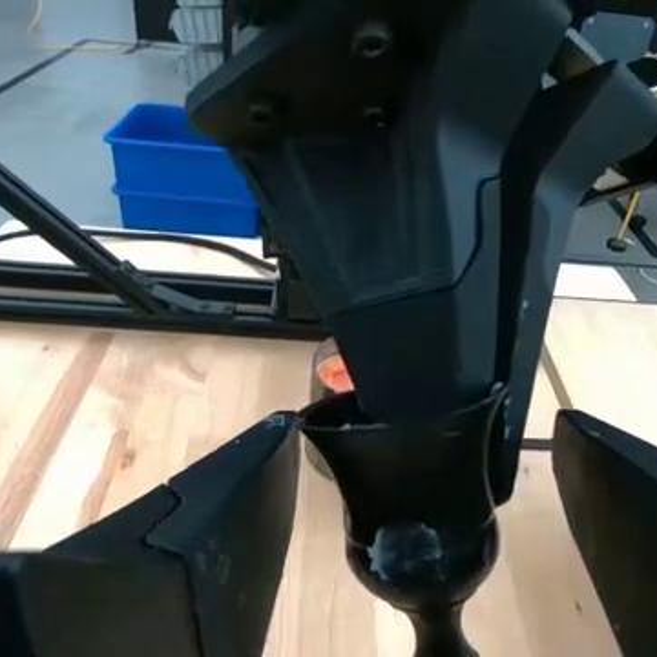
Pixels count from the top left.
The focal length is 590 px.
**Question:** The black candle stick holder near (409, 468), left or right of the fingertips, and how much?
**Answer:** 0.4 centimetres left.

**Question:** Tell me the distance between the camera and the black candle stick holder.
**Answer:** About 8.4 centimetres.

